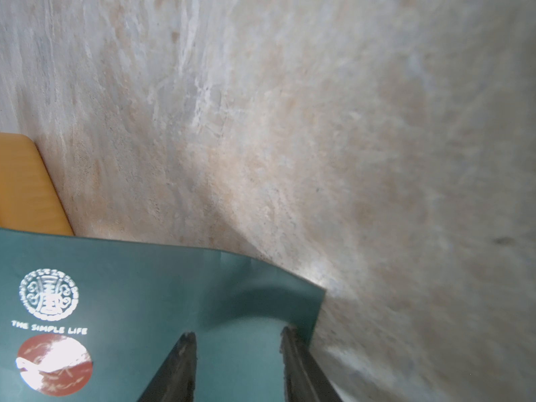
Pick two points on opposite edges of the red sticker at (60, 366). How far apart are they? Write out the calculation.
Actual span ≈ 4.2 cm
Edge pixels: (18, 353), (90, 376)
Span in pixels = √((90 - 18)² + (376 - 353)²) = 76 px
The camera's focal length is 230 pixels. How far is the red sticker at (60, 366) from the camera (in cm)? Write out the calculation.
Depth = focal length × actual span / span in pixels = 230 × 4.2 / 76 = 12.7 cm
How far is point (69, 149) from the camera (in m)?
0.233
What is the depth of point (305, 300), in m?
0.086
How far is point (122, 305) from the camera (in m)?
0.117
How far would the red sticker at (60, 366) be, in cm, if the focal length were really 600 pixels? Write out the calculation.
Depth = focal length × actual span / span in pixels = 600 × 4.2 / 76 = 33.2 cm
